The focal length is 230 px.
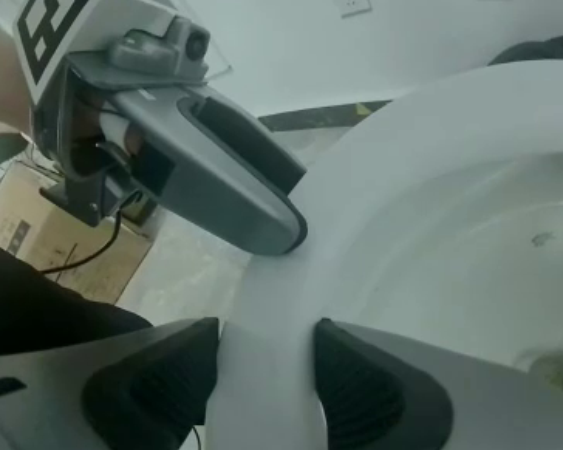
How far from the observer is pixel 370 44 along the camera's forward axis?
0.509 m

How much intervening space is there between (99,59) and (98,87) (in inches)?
0.73

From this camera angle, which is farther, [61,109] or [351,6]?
[351,6]

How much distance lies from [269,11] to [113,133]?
721mm

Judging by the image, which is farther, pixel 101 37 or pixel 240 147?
pixel 240 147

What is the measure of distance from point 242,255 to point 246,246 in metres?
0.630

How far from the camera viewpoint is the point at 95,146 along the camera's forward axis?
9.8 cm

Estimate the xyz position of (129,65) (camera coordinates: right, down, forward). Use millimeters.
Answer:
(-67, -69, 77)

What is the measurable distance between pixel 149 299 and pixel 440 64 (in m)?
1.218

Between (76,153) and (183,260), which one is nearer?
(76,153)

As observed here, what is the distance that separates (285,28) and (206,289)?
84.0 centimetres

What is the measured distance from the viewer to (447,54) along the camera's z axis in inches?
17.27

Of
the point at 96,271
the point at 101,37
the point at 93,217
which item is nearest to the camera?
the point at 101,37

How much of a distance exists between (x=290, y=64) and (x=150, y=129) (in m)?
0.770

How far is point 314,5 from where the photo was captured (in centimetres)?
46.5

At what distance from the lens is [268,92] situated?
80.9 centimetres

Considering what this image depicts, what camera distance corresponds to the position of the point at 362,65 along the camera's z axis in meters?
0.577

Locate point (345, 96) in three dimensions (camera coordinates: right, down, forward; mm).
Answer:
(217, -421, 697)

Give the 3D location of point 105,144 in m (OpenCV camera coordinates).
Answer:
(-0.086, -0.038, 0.093)

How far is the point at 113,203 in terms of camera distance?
126 mm

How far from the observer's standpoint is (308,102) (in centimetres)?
78.3

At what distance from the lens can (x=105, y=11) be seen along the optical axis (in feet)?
0.181

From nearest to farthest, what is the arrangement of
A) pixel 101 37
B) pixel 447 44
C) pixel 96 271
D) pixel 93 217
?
pixel 101 37, pixel 93 217, pixel 447 44, pixel 96 271
